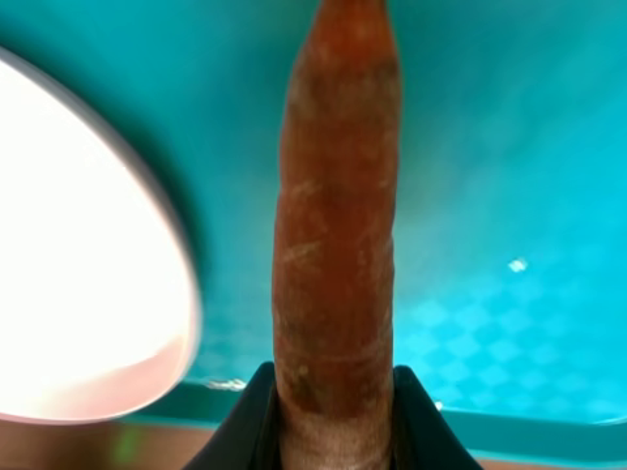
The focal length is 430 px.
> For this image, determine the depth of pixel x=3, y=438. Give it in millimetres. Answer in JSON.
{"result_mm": 284}
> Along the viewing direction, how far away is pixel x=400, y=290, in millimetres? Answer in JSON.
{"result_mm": 169}
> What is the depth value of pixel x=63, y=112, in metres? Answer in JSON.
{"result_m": 0.139}
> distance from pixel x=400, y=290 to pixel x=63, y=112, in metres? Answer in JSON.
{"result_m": 0.134}
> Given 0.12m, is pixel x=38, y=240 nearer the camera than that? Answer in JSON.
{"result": false}
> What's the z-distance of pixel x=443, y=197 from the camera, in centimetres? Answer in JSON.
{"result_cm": 14.5}
